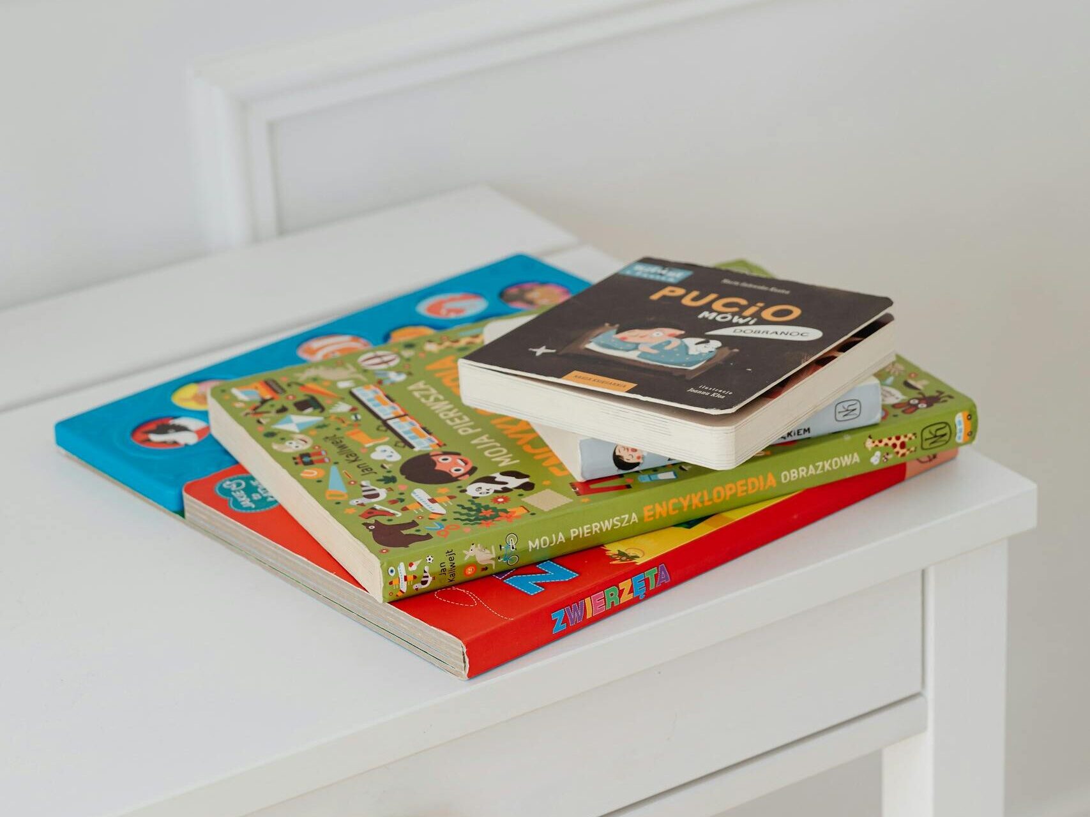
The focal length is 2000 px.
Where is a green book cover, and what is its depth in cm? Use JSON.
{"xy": [500, 465], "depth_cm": 92.2}
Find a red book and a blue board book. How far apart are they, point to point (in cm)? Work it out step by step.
Red book: at (516, 592), depth: about 85.6 cm
Blue board book: at (178, 408), depth: about 104.5 cm
Difference across the image: about 19.6 cm
Depth difference = 104.5 - 85.6 = 18.9 cm
Total distance = sqrt(difference across the image^2 + depth difference^2) = sqrt(19.6^2 + 18.9^2) = 27.2 cm
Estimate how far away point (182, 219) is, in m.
1.31
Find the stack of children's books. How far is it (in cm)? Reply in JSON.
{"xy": [534, 445], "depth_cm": 94.2}
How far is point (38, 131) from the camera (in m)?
1.22
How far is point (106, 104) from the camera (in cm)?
124.2
